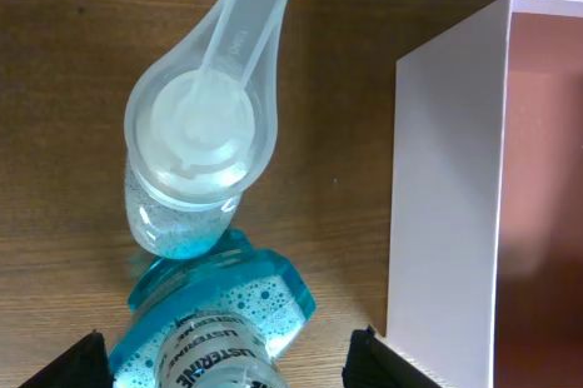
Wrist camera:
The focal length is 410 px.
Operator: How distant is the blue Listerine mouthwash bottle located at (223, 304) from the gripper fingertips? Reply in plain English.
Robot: The gap is 2.9 centimeters.
